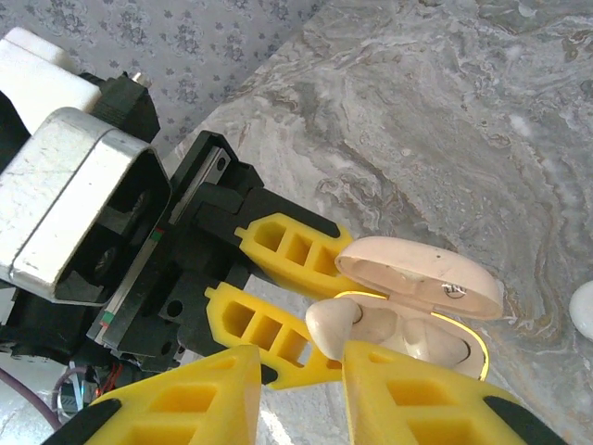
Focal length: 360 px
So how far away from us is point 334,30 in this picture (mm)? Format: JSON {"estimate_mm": 596}
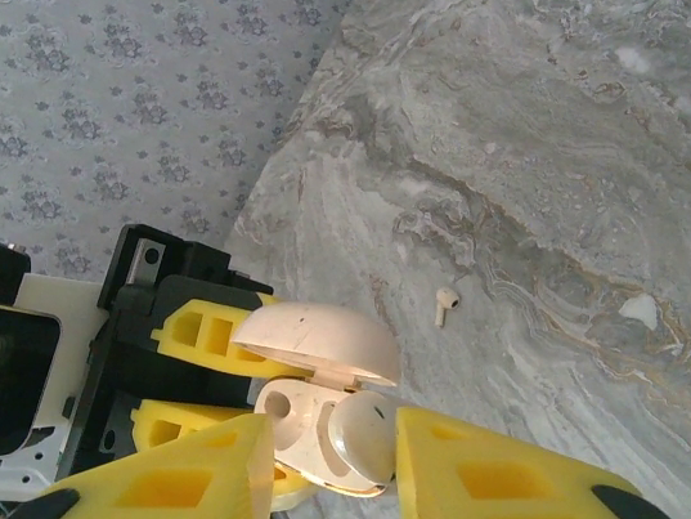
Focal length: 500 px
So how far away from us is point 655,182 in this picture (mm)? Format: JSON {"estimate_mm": 313}
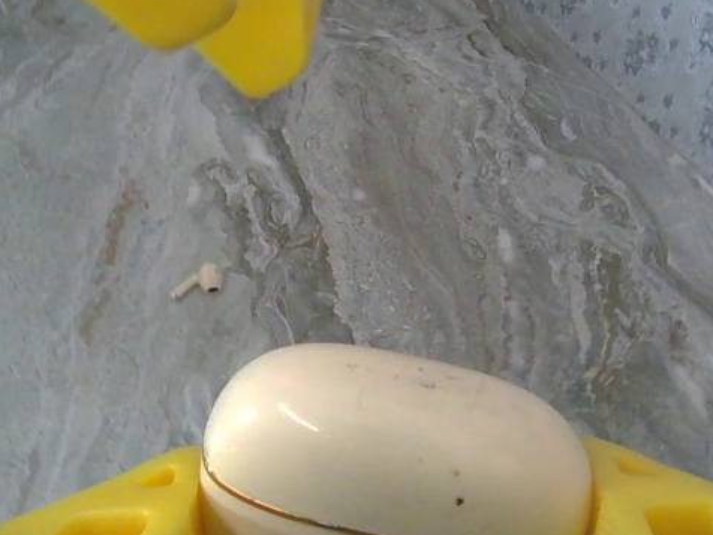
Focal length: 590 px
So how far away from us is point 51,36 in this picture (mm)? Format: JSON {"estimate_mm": 471}
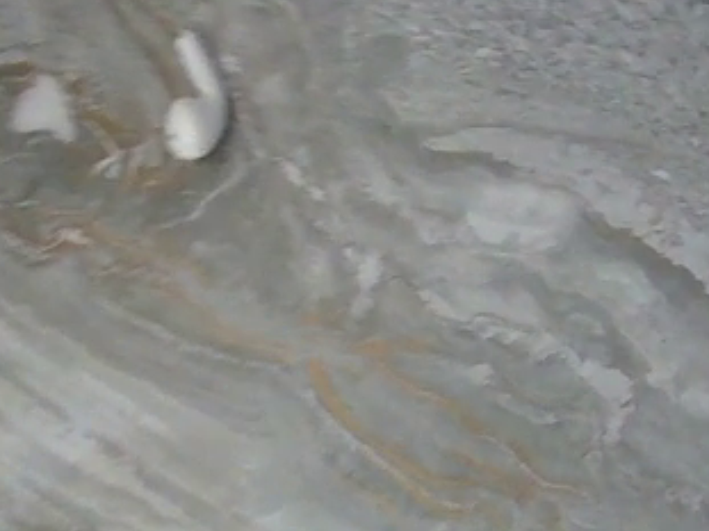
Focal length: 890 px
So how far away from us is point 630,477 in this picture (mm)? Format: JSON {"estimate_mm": 206}
